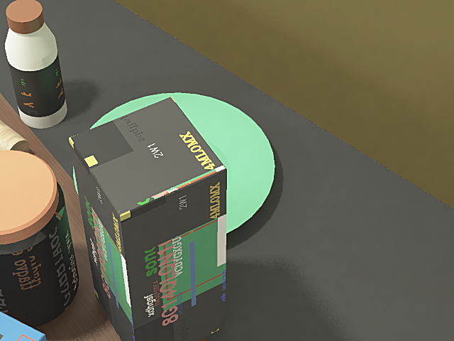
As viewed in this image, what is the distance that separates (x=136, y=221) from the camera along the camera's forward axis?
61.0cm

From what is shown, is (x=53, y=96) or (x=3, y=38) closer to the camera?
(x=53, y=96)

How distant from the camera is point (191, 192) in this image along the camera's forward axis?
62.0 centimetres

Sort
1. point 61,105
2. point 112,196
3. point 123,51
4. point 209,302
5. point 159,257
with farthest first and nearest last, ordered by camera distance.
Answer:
point 123,51 → point 61,105 → point 209,302 → point 159,257 → point 112,196

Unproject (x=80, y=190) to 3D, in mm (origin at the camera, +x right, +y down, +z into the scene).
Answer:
(-100, 13, 671)

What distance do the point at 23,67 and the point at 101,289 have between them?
217 millimetres

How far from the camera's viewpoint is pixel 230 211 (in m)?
0.825

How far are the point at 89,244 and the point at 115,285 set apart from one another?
0.042 m

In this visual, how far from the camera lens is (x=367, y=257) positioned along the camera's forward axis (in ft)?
2.660

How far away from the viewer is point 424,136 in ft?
3.642

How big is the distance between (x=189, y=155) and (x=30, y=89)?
28.3 cm

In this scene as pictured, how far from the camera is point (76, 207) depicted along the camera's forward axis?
33.13 inches

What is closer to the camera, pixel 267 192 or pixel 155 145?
pixel 155 145

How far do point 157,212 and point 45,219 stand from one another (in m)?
0.110

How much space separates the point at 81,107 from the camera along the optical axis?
91.9cm

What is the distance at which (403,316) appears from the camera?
77.5cm

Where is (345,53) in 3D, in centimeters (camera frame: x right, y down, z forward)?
(13.4, -13.2, 112.0)
